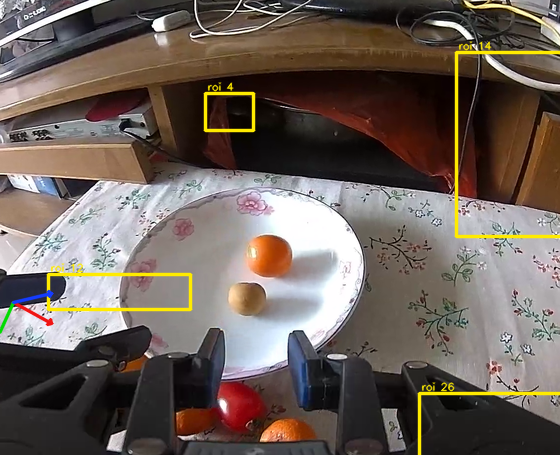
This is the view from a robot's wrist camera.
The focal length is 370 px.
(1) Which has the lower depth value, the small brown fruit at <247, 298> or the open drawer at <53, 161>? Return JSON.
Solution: {"answer": "small brown fruit"}
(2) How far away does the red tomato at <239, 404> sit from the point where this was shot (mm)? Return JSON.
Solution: {"answer_mm": 196}
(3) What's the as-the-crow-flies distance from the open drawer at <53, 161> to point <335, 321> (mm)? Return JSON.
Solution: {"answer_mm": 448}
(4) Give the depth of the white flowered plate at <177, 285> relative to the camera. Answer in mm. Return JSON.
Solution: {"answer_mm": 287}
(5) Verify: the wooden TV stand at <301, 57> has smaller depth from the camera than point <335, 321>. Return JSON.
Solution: {"answer": false}
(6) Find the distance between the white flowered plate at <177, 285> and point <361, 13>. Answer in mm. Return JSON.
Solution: {"answer_mm": 358}
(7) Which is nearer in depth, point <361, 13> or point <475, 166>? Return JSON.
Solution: {"answer": "point <361, 13>"}
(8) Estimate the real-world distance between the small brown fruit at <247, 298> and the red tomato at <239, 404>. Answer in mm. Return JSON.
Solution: {"answer_mm": 78}
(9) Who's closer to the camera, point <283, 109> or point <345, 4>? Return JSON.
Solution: {"answer": "point <345, 4>"}
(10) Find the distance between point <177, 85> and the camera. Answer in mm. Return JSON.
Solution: {"answer_mm": 407}
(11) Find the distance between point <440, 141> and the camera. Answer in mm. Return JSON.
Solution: {"answer_mm": 444}
